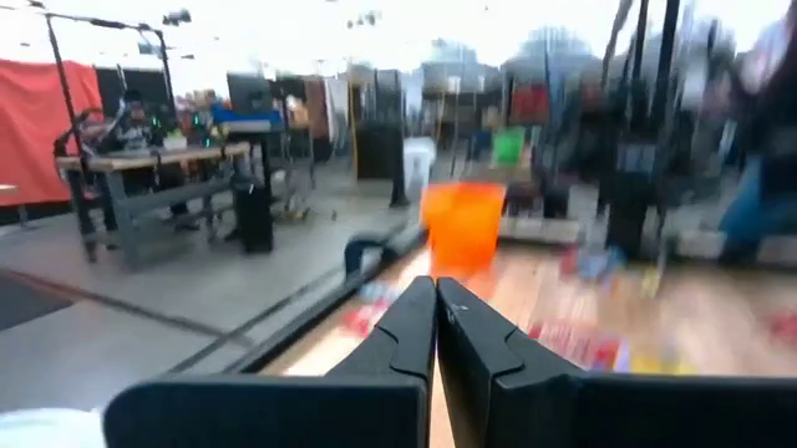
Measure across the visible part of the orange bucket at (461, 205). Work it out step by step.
Real size ≈ 12.1 cm
Opposite edges: (429, 228), (498, 228)
Size in pixels = 498 - 429 = 69 px
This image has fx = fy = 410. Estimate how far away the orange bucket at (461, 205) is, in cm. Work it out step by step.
Distance from the camera = focal length · real size / size in pixels = 410 · 12.1 / 69 = 71.9 cm
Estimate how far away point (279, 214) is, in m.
4.512
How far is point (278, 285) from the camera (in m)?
2.802
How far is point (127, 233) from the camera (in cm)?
310.0
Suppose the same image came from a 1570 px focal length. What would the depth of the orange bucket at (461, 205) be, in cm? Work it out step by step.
Distance from the camera = focal length · real size / size in pixels = 1570 · 12.1 / 69 = 275.3 cm
